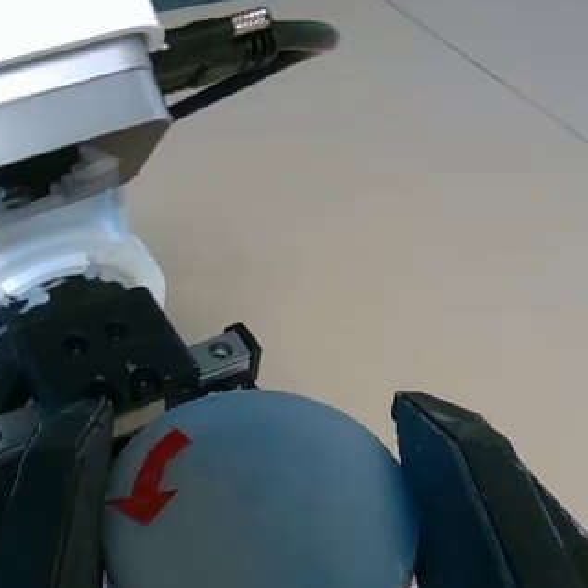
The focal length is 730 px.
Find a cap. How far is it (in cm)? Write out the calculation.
Location: (254, 526)
Edge pixels: (105, 570), (416, 542)
Size in pixels = √((416 − 105)² + (570 − 542)²) = 312 px
Real size ≈ 4.7 cm
Distance from the camera = focal length × real size ÷ size in pixels = 730 × 4.7 ÷ 312 = 11.0 cm
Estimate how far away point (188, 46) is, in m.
0.173
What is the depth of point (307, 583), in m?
0.107
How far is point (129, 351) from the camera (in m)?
0.169
